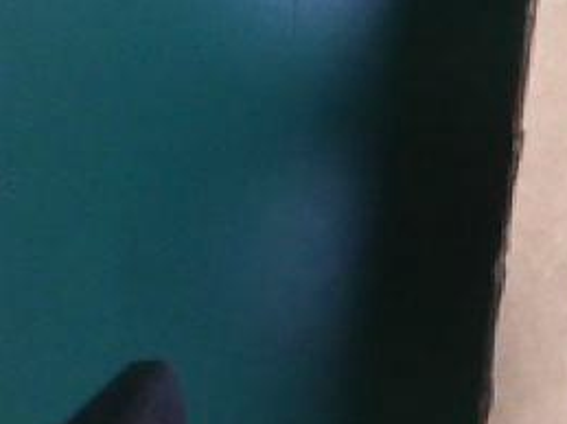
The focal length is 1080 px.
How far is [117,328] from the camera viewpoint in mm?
195

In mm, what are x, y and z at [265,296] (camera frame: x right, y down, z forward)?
(-3, 15, 196)

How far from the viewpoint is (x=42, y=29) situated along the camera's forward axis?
7.03 inches

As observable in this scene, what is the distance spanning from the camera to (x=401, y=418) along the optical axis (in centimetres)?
20.6

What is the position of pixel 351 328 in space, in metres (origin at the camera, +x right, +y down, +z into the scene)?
(0.012, 0.021, 0.199)

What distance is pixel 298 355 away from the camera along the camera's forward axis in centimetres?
20.0

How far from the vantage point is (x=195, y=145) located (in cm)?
18.6

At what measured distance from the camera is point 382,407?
0.672 ft

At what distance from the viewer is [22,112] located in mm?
182

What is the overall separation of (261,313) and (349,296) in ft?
0.052

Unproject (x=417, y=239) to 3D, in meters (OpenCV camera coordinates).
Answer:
(0.024, 0.005, 0.195)

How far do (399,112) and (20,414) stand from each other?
84mm

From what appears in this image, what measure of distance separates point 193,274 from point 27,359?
3.2cm

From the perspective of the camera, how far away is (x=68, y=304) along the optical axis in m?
0.193

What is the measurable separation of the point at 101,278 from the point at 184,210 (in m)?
0.018

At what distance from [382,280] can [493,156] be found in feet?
0.100

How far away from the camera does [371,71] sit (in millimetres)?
184
